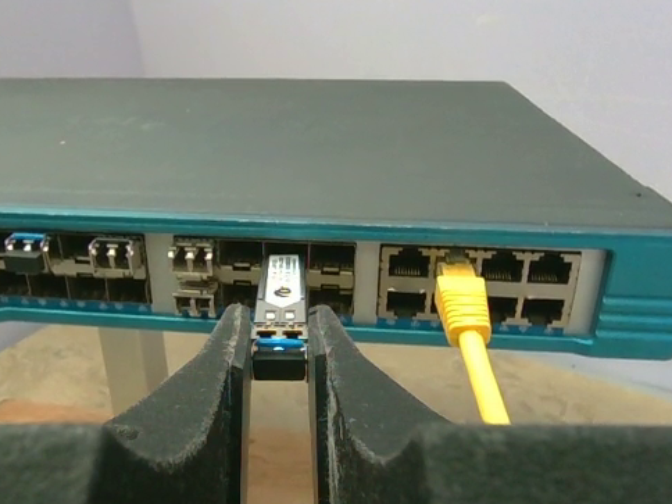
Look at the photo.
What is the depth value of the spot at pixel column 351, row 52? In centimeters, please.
approx. 61.1 centimeters

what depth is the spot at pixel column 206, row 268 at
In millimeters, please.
approx. 186 millimeters

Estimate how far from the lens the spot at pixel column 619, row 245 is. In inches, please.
approx. 7.0 inches

